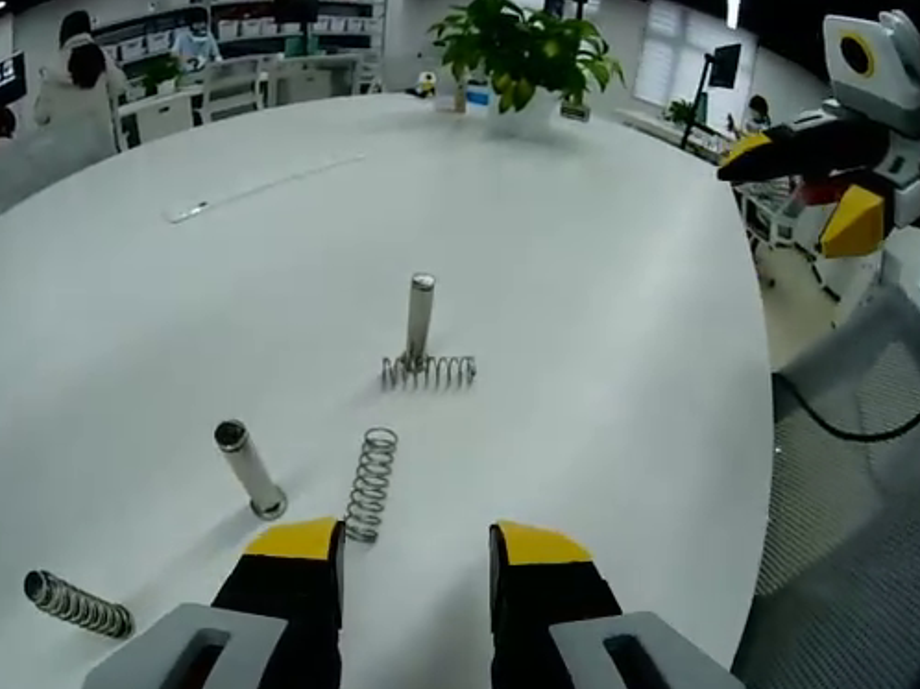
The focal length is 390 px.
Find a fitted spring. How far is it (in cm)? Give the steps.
Location: (440, 374)
Edge pixels: (381, 373), (475, 373)
Size in the image = 475 - 381 = 94 px
Physical size ~ 5.4 cm
Distance from the camera = focal length * physical size / size in the image = 390 * 5.4 / 94 = 22.4 cm
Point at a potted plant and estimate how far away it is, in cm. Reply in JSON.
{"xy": [527, 50], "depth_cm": 56.8}
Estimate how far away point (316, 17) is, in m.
2.92
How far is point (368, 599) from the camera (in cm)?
13.0
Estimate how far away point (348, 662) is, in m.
0.11
